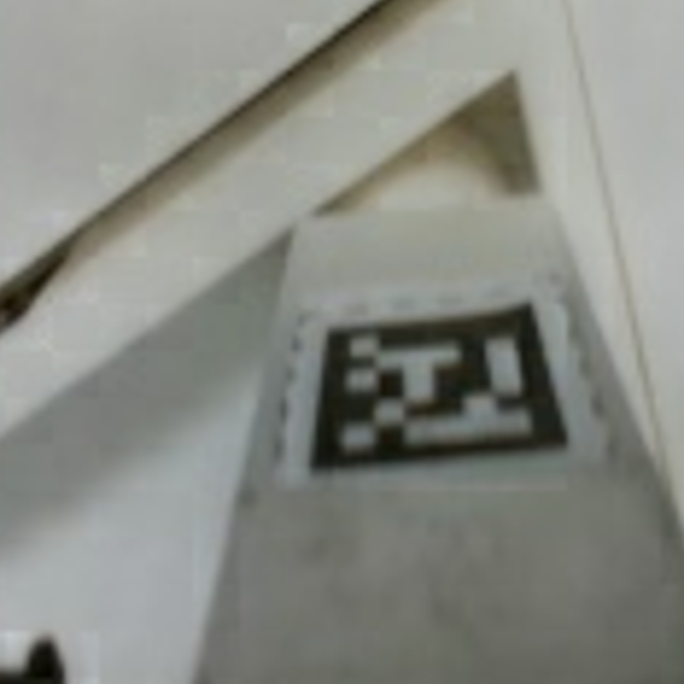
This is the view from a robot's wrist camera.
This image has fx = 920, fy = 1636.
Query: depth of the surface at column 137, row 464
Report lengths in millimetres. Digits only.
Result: 142
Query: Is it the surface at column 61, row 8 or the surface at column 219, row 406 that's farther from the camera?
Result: surface at column 219, row 406
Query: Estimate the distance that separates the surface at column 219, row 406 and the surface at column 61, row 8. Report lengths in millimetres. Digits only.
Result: 45
